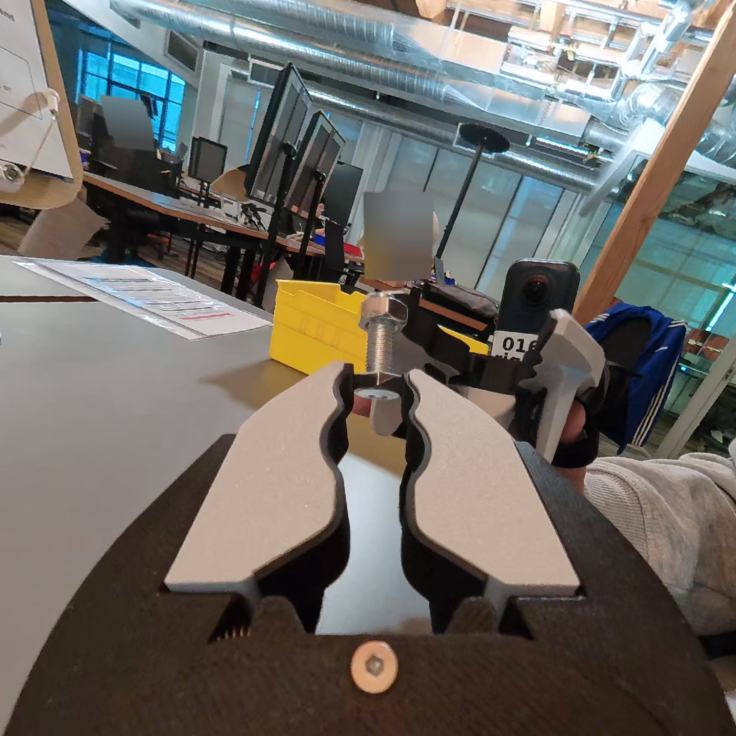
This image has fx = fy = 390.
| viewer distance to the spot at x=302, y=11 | 180.5 inches. |
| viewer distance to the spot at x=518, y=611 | 2.2 inches. |
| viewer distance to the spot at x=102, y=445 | 10.7 inches. |
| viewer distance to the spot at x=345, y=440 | 4.2 inches. |
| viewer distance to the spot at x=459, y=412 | 4.0 inches. |
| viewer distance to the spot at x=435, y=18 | 175.3 inches. |
